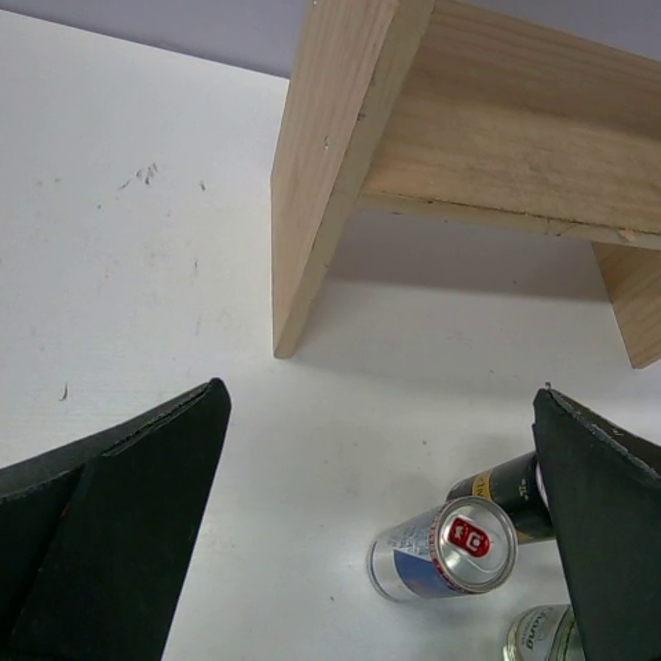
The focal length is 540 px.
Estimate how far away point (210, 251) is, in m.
0.48
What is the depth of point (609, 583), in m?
0.10
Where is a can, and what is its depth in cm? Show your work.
Position in the image: (455, 550)
Edge pixels: (436, 507), (447, 596)
Span in the image = sqrt((447 - 436)^2 + (596 - 507)^2) = 90 px
Physical span ≈ 5.1 cm
Depth = focal length * physical span / span in the image = 540 * 5.1 / 90 = 30.6 cm
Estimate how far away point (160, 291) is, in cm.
44.5
